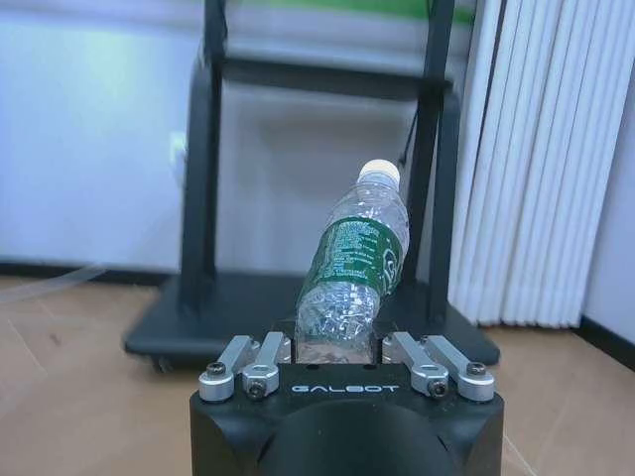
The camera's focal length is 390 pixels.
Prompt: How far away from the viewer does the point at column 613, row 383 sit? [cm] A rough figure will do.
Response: 82 centimeters

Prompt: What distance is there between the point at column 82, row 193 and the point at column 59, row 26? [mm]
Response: 415 millimeters

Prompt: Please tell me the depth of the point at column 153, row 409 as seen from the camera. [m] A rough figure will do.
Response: 0.62 meters

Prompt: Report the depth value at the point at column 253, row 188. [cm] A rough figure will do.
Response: 107 centimeters

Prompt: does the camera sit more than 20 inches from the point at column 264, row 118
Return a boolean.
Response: True

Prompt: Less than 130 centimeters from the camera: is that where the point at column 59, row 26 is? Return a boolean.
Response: True

